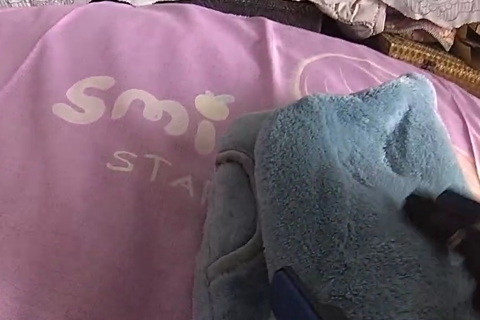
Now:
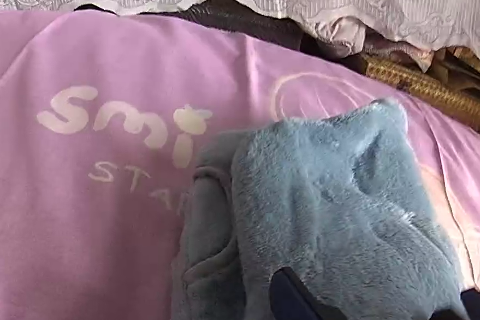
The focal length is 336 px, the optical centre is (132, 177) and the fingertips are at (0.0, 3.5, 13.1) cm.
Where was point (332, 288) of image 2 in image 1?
[364, 282]
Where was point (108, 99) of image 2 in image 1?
[126, 88]
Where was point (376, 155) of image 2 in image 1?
[408, 131]
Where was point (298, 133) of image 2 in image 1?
[325, 109]
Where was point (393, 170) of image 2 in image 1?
[426, 147]
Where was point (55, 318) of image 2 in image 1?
[71, 319]
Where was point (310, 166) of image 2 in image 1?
[339, 145]
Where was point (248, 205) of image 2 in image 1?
[271, 193]
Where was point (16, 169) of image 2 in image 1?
[31, 163]
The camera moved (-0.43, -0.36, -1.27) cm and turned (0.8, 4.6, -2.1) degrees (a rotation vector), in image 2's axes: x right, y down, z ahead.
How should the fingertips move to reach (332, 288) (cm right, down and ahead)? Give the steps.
Same point in image 1: (364, 282)
Lens distortion: too large to triangulate
Depth ~ 10.6 cm
Right of the camera ~ 7.6 cm
Down from the camera ~ 4.2 cm
Offset = (right, down, depth) - fingertips = (7.6, 4.2, 10.6) - (0.0, 3.5, 13.1) = (7.6, 0.7, -2.5) cm
Would the fingertips close on that exact spot? no
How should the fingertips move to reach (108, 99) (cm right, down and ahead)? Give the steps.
Same point in image 1: (126, 88)
Lens distortion: small
Corrected for the turn = (126, 88) rotated by (-0.8, -4.6, 2.1) degrees = (102, 92)
Disparity in y = 92 - 99 = -7 px, too small to triangulate
Depth ~ 30.1 cm
Right of the camera = (x - centre x) * depth / focal length = (108 - 132) * 30.1 / 336 = -2.2 cm
Down from the camera = (y - centre y) * depth / focal length = (99 - 177) * 30.1 / 336 = -7.0 cm
Offset = (right, down, depth) - fingertips = (-2.2, -7.0, 30.1) - (0.0, 3.5, 13.1) = (-2.2, -10.5, 17.0) cm
Would the fingertips close on that exact spot? no
